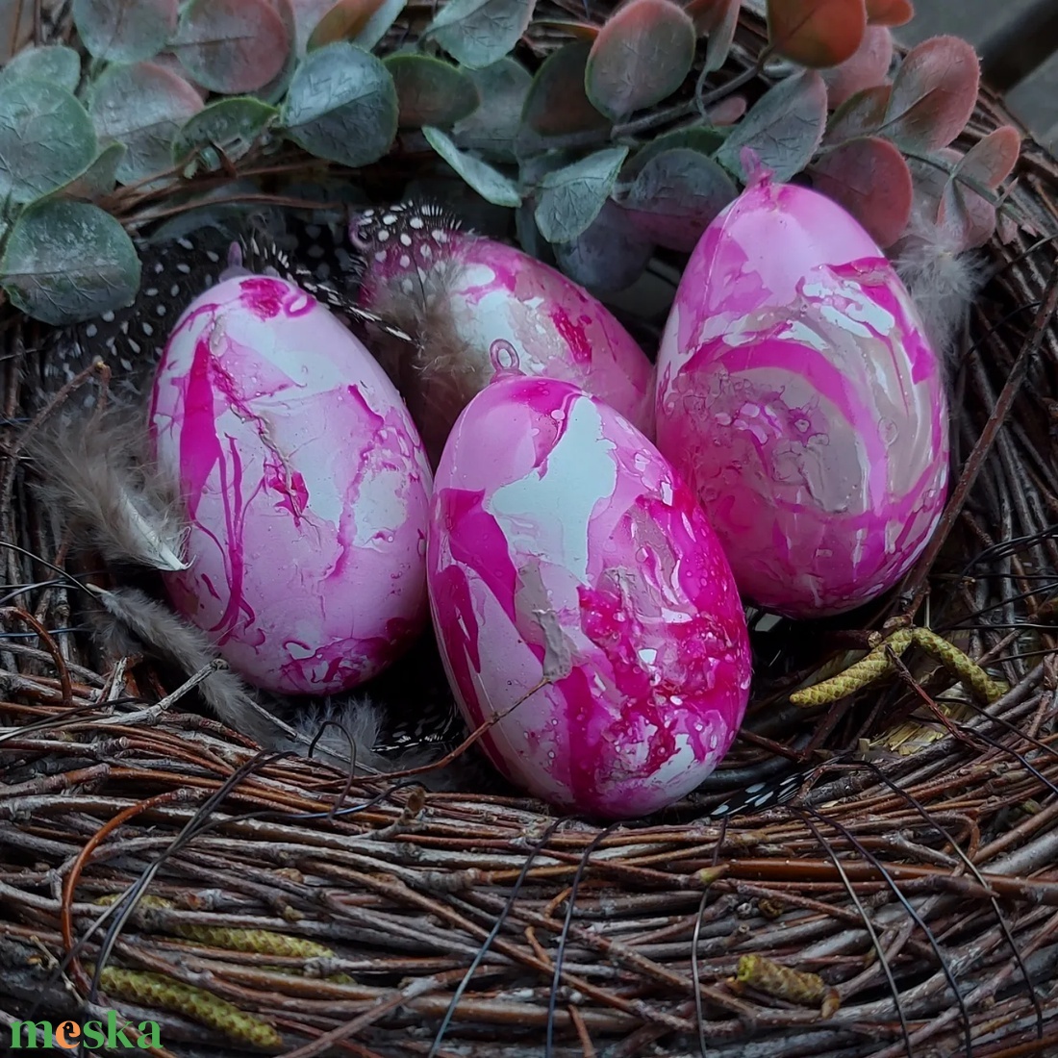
Q1. From this vantage point, how far off is the egg with loop hanger at column 804, row 404?
Options: 0.38 m | 0.21 m
A1. 0.21 m

Q2. quick q: the spot at column 803, row 94 under 0.5 m from the cam?
Options: Yes | No
A2. Yes

Q3. The spot at column 71, row 318 to the egg with loop hanger at column 804, row 404, how far?
Options: 0.11 m | 0.16 m | 0.25 m
A3. 0.11 m

Q4. how far away is the spot at column 265, row 450 from the camera in this shot
Options: 0.21 m | 0.10 m
A4. 0.21 m

Q5. Guess how far the spot at column 71, row 318 is from the lens.
Options: 0.22 m | 0.10 m
A5. 0.22 m

Q6. From the spot at column 803, row 94, how far is the spot at column 265, row 450?
Options: 0.05 m | 0.10 m
A6. 0.10 m

Q7. distance from camera to the spot at column 919, row 407?
Options: 0.11 m | 0.21 m
A7. 0.21 m

